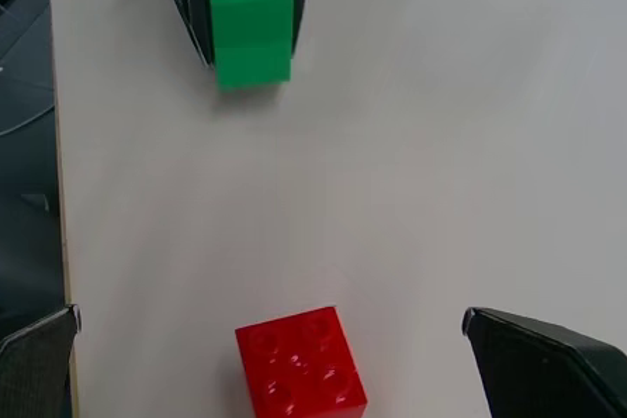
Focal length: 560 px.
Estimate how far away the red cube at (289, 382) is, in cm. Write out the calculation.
Actual size ≈ 3.0 cm
Endpoints: (249, 393), (356, 366)
Size in pixels = √((356 − 249)² + (393 − 366)²) = 110 px
Depth = focal length × actual size ÷ size in pixels = 560 × 3.0 ÷ 110 = 15.3 cm
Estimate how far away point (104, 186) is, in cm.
23.6
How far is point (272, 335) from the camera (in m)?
0.157
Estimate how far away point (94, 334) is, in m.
0.203
